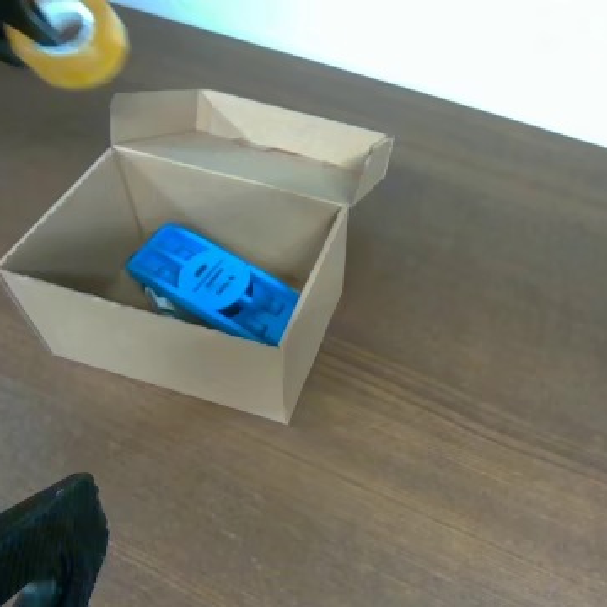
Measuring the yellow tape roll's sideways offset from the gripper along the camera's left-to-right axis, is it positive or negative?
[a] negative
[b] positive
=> [a]
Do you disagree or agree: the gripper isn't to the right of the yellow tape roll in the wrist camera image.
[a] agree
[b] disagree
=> [b]
